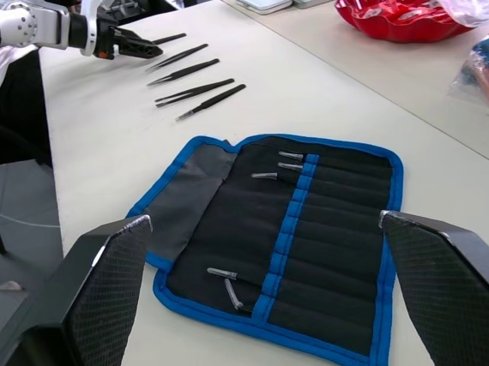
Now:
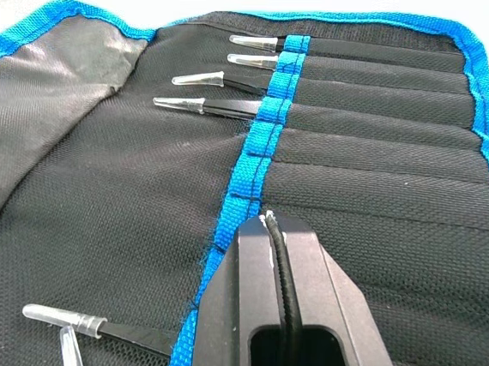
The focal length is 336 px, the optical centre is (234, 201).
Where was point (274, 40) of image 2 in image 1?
[301, 156]
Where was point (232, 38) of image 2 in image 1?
[280, 152]
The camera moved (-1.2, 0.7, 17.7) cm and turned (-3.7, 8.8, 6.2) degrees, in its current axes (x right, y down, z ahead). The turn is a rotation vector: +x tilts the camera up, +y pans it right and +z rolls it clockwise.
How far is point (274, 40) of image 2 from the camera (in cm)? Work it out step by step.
In image 1: (301, 156)
Lens distortion: small
Corrected for the turn = (301, 156) rotated by (3.7, -8.8, -6.2) degrees = (243, 130)
Shift in y = 130 - 40 = 90 px
Pixels from centre = 130 - 201 = -71 px
Depth = (focal length * move down - pixels from centre * move ahead) / shift = (336 * 0.7 - (-71) * 17.7) / 90 = (235.2 - (-1256.7)) / 90 = 1491.9 / 90 = 16.6 cm
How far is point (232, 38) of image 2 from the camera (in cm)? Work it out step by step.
In image 1: (280, 152)
Lens distortion: small
Corrected for the turn = (280, 152) rotated by (3.7, -8.8, -6.2) degrees = (222, 128)
Shift in y = 128 - 38 = 90 px
Pixels from centre = 128 - 201 = -73 px
Depth = (focal length * move down - pixels from centre * move ahead) / shift = (336 * 0.7 - (-73) * 17.7) / 90 = (235.2 - (-1292.1)) / 90 = 1527.3 / 90 = 17.0 cm
